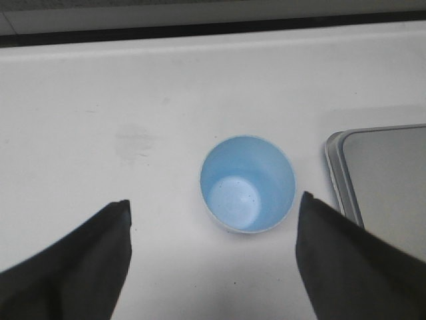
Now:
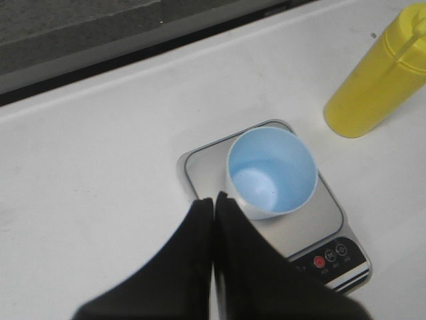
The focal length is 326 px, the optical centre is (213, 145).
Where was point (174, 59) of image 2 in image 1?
[339, 35]
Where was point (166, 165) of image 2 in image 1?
[310, 139]
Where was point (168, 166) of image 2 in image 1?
[311, 141]
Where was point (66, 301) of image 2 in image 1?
[188, 239]
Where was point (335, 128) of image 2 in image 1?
out of view
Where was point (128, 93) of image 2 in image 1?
[284, 57]
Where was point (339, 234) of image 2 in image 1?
out of view
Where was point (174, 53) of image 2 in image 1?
[340, 30]
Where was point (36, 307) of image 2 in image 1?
[158, 236]
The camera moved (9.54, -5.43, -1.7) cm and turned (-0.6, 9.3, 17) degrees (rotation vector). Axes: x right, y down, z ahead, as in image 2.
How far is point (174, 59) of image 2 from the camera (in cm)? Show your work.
In image 1: (339, 35)
Lens distortion: small
Corrected for the turn = (339, 35) rotated by (0.6, -9.3, -17) degrees = (246, 12)
Shift in x = 246 - 174 = 72 px
Pixels from centre = 246 - 213 = 33 px
Depth = (focal length · move right - pixels from centre · move ahead) / shift = (326 · 9.54 - 33 · (-1.7)) / 72 = (3110.04 - (-56.1)) / 72 = 3166.14 / 72 = 44.0 cm
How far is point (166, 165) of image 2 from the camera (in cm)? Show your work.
In image 1: (310, 139)
Lens distortion: small
Corrected for the turn = (310, 139) rotated by (0.6, -9.3, -17) degrees = (249, 116)
Shift in x = 249 - 166 = 83 px
Pixels from centre = 249 - 213 = 36 px
Depth = (focal length · move right - pixels from centre · move ahead) / shift = (326 · 9.54 - 36 · (-1.7)) / 83 = (3110.04 - (-61.2)) / 83 = 3171.24 / 83 = 38.2 cm
